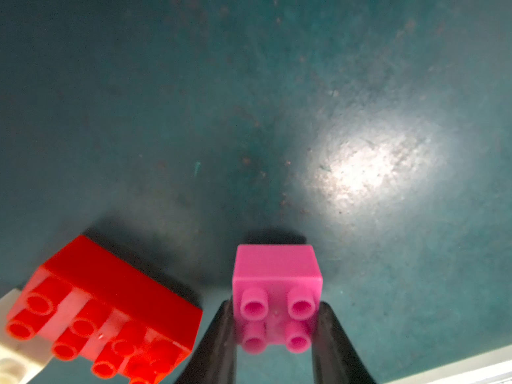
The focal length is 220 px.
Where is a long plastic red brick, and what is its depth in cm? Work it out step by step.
Location: (109, 316)
Endpoints: (32, 276), (175, 366)
Span in pixels = √((175 - 32)² + (366 - 276)²) = 169 px
Real span ≈ 5.6 cm
Distance = focal length × real span / span in pixels = 220 × 5.6 / 169 = 7.3 cm
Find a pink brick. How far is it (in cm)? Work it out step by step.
Location: (278, 280)
Endpoints: (233, 299), (320, 299)
Span in pixels = 320 - 233 = 87 px
Real span ≈ 3.1 cm
Distance = focal length × real span / span in pixels = 220 × 3.1 / 87 = 7.8 cm
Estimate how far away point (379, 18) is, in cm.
6.8
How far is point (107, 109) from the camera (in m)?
0.075
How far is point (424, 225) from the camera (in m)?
0.094
